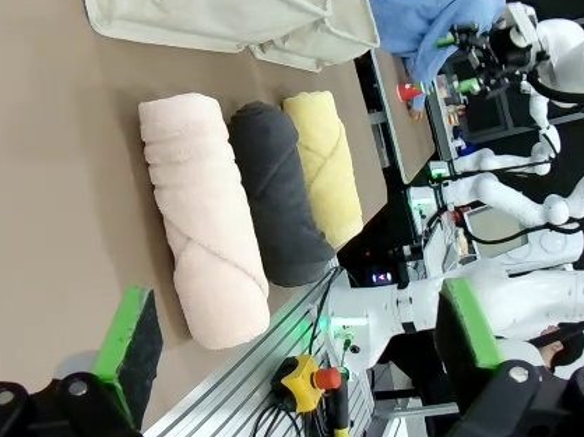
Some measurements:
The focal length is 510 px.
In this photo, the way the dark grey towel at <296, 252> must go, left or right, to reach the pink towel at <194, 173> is left.
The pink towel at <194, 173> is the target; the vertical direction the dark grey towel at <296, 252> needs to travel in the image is up.
